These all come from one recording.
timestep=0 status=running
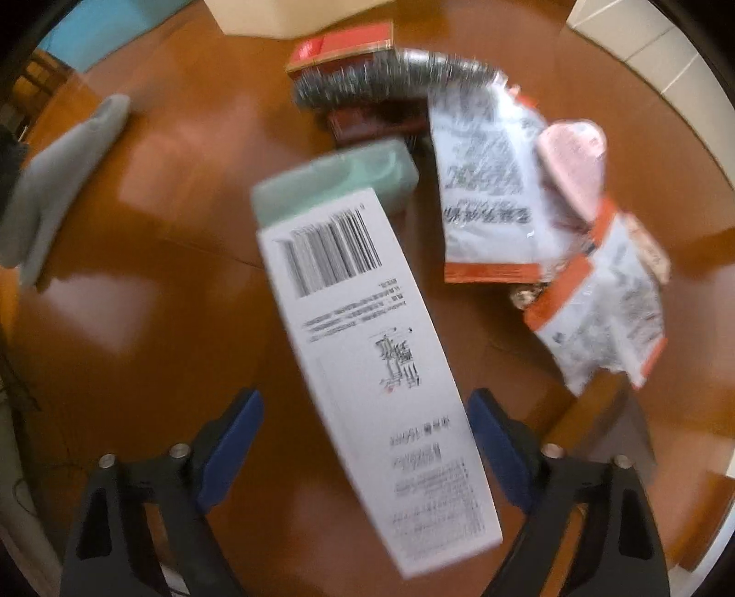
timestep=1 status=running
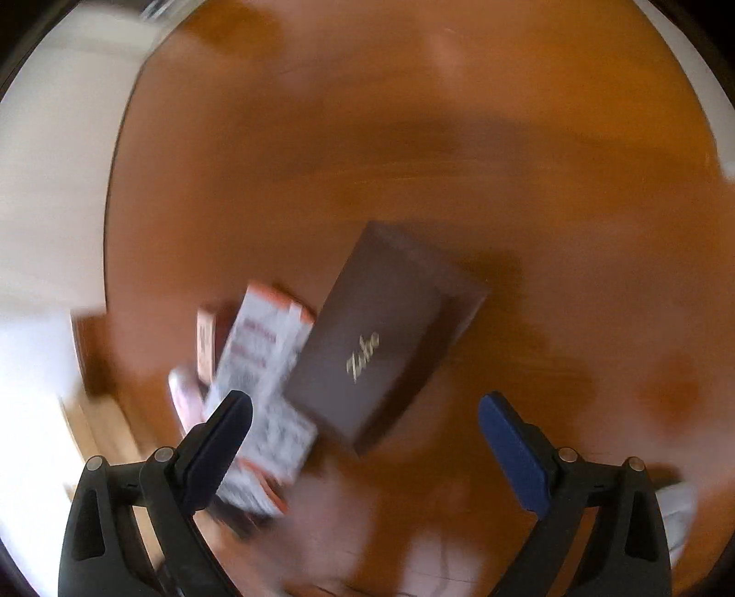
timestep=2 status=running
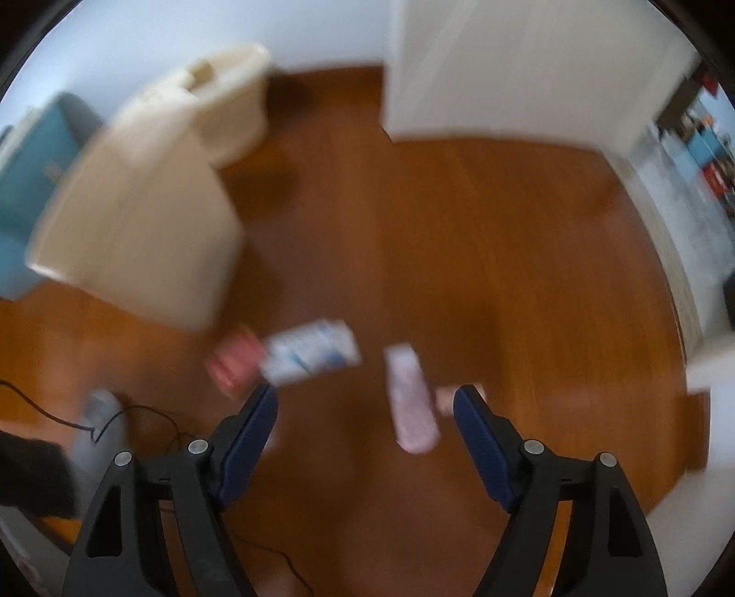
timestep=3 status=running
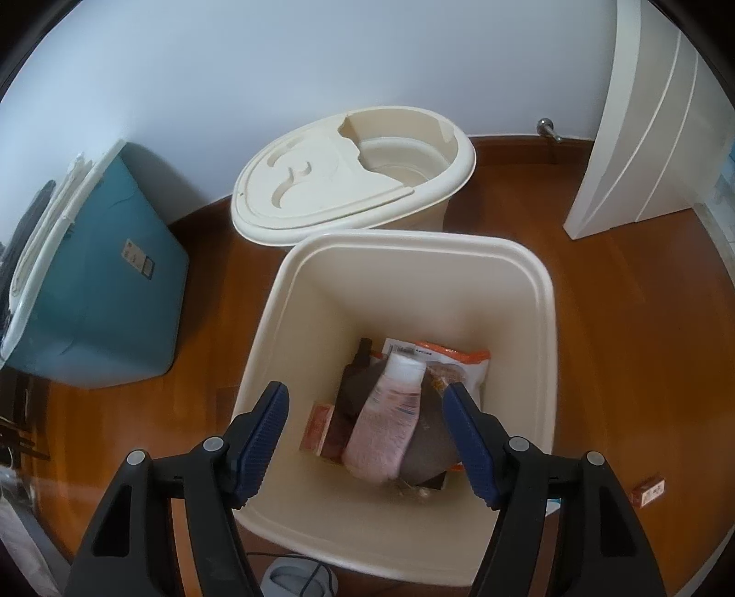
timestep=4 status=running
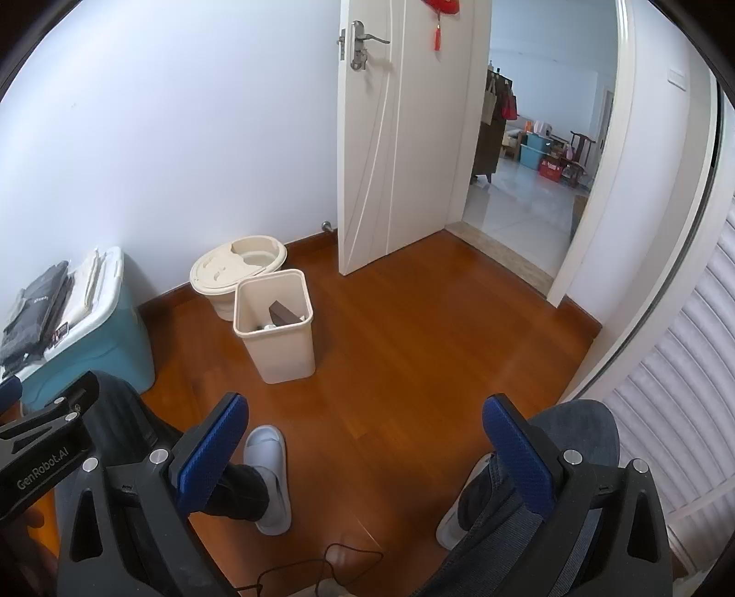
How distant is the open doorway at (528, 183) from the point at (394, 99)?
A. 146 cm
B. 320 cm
B.
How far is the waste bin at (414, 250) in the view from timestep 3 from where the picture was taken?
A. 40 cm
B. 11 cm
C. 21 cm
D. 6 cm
C.
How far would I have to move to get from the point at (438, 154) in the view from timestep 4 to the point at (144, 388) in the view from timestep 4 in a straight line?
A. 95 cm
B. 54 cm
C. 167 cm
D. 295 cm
C.
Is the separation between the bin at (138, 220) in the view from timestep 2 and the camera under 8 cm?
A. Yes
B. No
B.
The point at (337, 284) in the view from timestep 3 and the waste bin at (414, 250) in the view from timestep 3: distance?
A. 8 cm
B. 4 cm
A.
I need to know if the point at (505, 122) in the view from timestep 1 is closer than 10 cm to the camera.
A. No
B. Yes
A.
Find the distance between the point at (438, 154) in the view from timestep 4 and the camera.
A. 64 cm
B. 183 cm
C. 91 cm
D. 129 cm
D.
